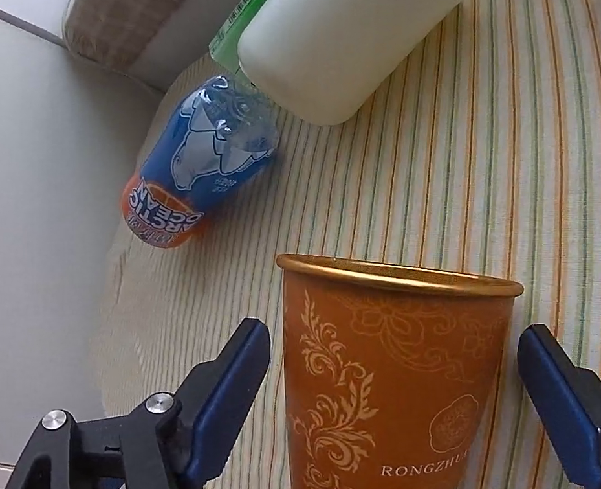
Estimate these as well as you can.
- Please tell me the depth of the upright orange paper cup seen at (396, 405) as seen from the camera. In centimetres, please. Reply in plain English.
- Looks like 8.5 centimeters.
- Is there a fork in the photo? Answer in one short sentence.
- No, there is no fork in the photo.
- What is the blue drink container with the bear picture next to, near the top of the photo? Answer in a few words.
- A white container
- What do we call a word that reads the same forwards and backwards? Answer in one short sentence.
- It is called a palindrome.
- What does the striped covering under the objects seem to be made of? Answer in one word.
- Fabric
